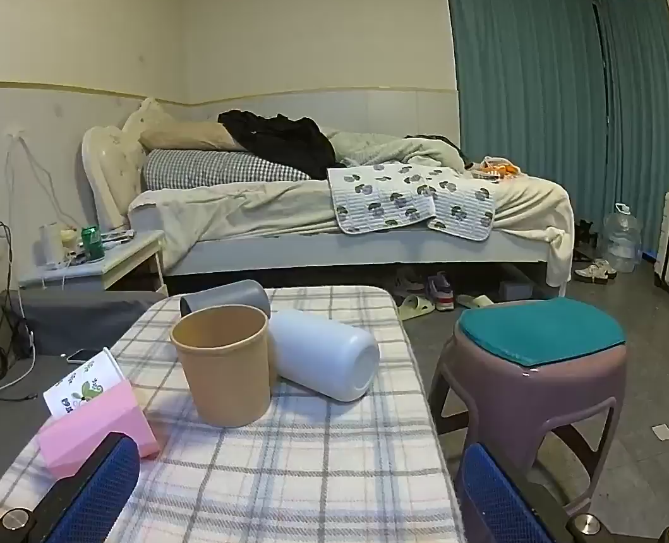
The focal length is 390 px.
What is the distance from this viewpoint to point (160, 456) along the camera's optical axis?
0.920 ft

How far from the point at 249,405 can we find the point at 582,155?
371.0 cm

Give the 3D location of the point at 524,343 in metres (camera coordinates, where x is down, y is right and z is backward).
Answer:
(0.099, 0.285, -0.527)

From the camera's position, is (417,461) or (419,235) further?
(419,235)

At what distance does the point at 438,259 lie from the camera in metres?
1.589

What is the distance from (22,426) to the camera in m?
0.554

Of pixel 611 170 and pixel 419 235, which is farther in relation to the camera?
pixel 611 170

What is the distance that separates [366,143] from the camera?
2149 millimetres

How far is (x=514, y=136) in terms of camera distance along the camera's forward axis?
2920mm

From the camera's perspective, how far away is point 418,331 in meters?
1.565

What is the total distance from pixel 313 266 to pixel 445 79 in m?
2.142

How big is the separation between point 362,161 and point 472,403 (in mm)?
1585

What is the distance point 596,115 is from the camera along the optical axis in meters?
2.789

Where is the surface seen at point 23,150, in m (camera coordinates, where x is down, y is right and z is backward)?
(-0.491, -1.097, -1.028)

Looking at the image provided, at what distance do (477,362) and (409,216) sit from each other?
1.063 m

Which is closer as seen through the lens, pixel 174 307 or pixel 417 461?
pixel 417 461

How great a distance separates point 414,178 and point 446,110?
165.5cm

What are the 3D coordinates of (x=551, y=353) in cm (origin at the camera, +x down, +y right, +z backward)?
(10.8, 32.0, -50.0)

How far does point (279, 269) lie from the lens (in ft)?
5.346

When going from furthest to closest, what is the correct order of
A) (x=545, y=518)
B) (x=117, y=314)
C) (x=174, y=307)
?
(x=117, y=314) → (x=174, y=307) → (x=545, y=518)

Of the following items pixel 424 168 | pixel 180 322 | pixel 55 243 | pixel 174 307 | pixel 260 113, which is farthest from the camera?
pixel 260 113

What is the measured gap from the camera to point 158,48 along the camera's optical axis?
85.21 inches

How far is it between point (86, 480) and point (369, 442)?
10.46 inches
